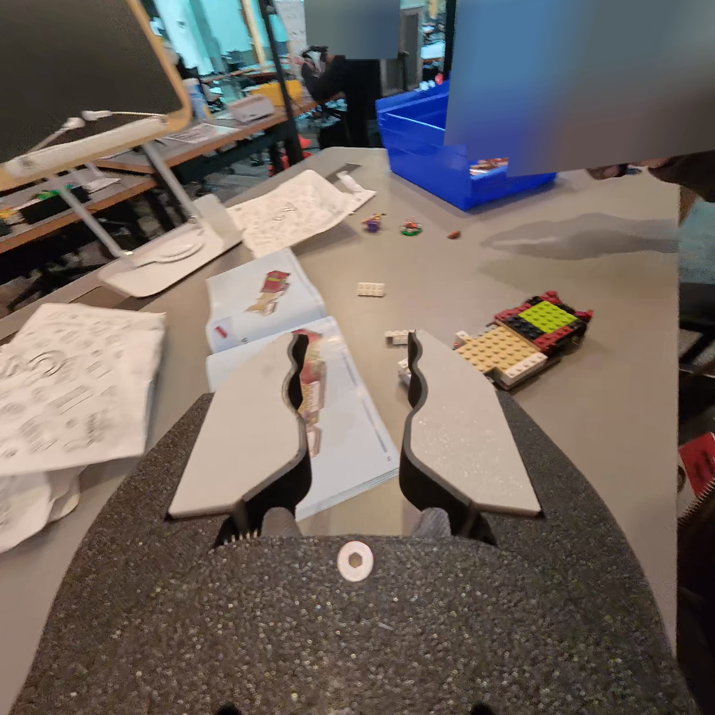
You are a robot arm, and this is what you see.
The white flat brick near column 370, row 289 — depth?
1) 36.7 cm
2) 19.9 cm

1

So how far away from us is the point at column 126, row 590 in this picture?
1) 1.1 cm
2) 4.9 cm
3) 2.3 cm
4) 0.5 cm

2

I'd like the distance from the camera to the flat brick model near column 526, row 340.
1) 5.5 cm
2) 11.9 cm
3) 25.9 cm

3

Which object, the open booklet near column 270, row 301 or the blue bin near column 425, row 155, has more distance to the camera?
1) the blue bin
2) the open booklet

1

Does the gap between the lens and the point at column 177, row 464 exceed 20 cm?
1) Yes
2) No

2

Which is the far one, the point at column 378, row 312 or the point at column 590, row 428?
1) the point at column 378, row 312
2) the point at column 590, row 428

1

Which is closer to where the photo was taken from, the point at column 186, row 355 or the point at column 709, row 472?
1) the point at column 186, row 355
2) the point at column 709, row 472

2

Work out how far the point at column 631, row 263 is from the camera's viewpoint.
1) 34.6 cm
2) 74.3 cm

1

